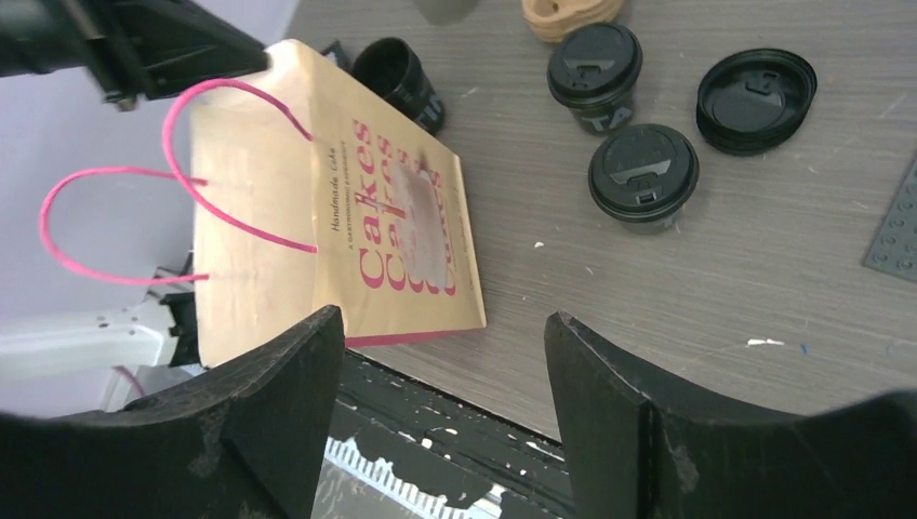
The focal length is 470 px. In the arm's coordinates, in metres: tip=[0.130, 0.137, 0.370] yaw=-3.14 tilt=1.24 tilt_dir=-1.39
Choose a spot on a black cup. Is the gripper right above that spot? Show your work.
Black cup: at (597, 58)
Spot straight below the gripper: (617, 388)
Error right in the image ≈ 0.029 m (measured parallel to the ground, though from here the point appears left of the landing spot)
Error up in the image ≈ 0.295 m
Image right, in the arm's axes = (cos(yaw), sin(yaw)) = (cos(-3.14), sin(-3.14)) = (-1.000, -0.002)
Image up, in the arm's axes = (-sin(yaw), cos(yaw)) = (0.002, -1.000)
Move = error right × image right + error up × image up = 0.029 × (-1.000, -0.002) + 0.295 × (0.002, -1.000) = (-0.028, -0.295) m
Goal = tip + move = (0.130, 0.137) + (-0.028, -0.295) = (0.102, -0.158) m
Distance to move = √((-0.028)² + (-0.295)²) = 0.296 m
Lined up (within 0.02 m)? 0.296 ≥ 0.02, so no
